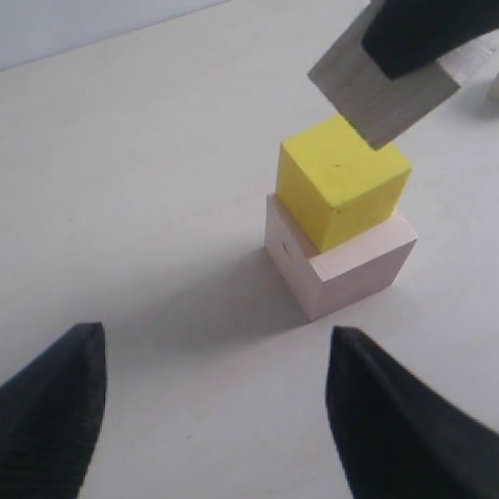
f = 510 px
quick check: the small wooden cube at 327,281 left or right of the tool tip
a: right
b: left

a

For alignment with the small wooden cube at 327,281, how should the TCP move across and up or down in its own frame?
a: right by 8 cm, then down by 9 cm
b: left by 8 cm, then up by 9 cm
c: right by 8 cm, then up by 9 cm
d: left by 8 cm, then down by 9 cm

a

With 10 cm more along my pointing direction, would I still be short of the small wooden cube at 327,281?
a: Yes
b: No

a

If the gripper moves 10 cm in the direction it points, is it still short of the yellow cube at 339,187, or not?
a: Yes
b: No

a

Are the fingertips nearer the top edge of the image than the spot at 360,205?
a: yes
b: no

b

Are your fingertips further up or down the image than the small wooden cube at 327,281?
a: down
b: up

a

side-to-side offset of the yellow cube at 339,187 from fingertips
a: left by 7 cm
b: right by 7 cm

b

